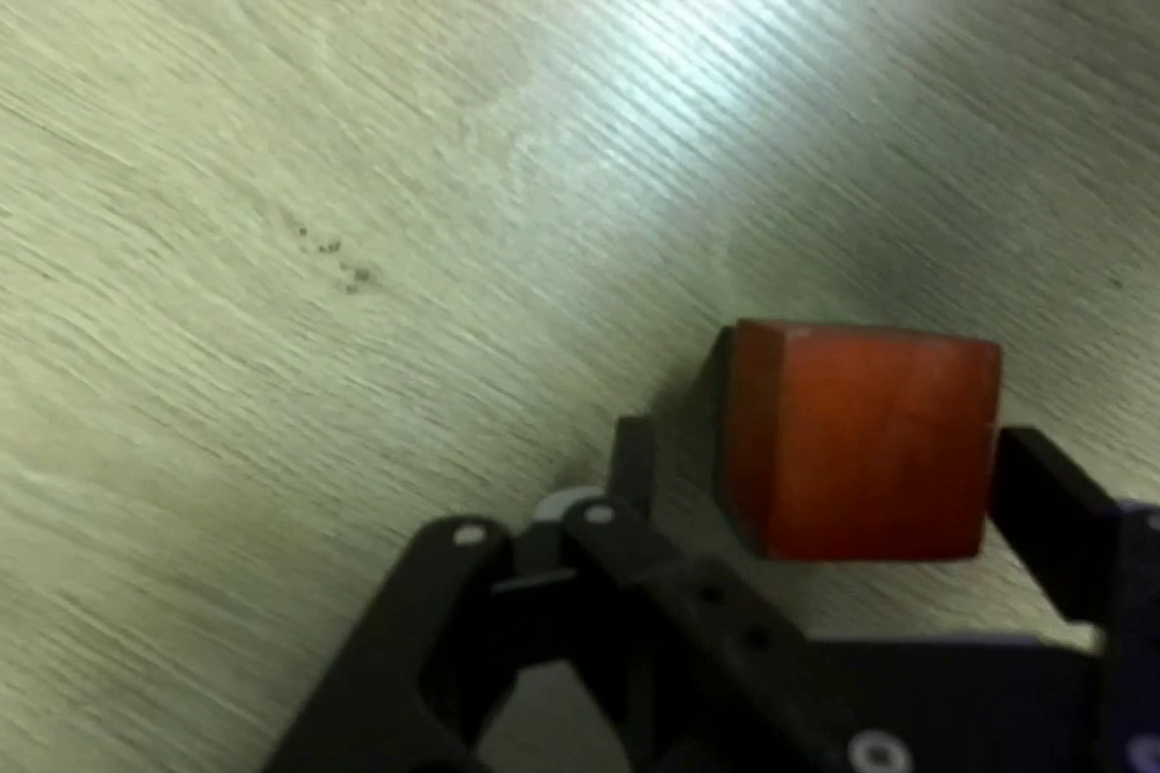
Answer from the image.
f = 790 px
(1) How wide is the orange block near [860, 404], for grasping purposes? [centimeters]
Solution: 6.2 centimeters.
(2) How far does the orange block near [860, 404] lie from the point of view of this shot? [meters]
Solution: 0.159 meters.
